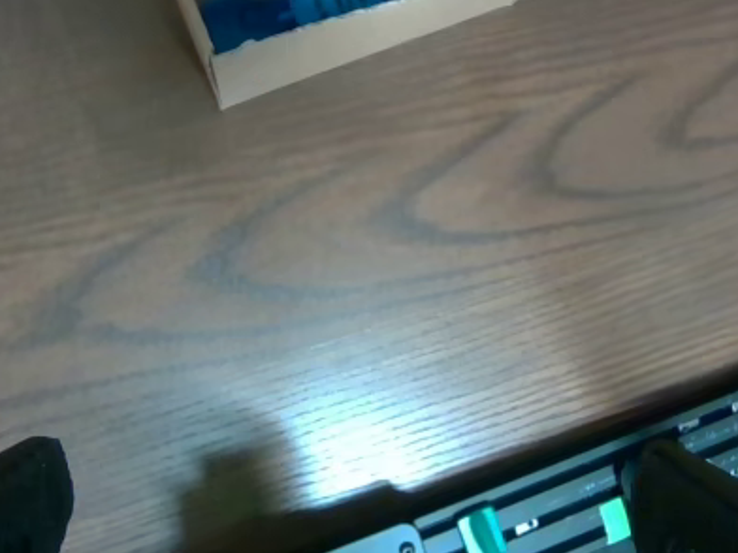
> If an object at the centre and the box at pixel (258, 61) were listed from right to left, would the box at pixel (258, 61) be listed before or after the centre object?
After
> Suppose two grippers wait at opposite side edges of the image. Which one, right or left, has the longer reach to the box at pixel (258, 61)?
Right
